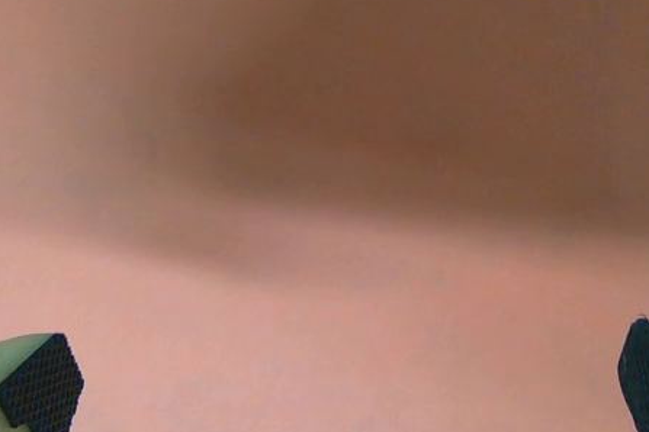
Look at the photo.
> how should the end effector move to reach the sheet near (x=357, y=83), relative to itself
That's 0.1 inches to the right, 1.1 inches up and 2.1 inches forward.
